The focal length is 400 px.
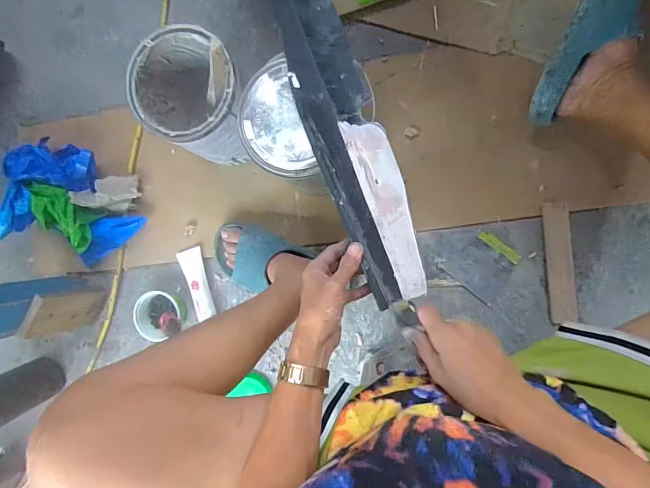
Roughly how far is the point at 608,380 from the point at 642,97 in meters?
0.41

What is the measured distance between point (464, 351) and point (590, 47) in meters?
0.50

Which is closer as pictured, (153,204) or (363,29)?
(363,29)

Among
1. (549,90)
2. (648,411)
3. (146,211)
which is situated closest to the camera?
(648,411)

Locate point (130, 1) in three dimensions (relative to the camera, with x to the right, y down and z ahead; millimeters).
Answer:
(-390, -485, 797)

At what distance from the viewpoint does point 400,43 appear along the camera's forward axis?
0.71 m

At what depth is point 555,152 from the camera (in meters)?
0.66

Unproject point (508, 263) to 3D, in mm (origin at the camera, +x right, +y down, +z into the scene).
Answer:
(316, 33, 684)

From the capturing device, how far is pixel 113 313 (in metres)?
0.81

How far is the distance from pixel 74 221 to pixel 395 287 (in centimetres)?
59.2

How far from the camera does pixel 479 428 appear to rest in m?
0.32

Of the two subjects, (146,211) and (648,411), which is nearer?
(648,411)

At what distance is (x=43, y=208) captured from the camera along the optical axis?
71.8 centimetres

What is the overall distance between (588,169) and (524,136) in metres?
0.11

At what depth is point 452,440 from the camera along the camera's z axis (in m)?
0.29

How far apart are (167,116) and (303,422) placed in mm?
555

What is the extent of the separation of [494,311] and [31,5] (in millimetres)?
1104

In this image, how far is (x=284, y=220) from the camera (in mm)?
754

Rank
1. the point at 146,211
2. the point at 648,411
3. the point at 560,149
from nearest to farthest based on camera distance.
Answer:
the point at 648,411 < the point at 560,149 < the point at 146,211

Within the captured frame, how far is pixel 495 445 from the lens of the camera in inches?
11.13

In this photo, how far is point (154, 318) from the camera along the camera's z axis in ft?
2.60

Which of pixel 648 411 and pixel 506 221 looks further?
pixel 506 221

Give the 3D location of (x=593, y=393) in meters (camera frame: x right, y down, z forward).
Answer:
(0.265, 0.147, 0.393)
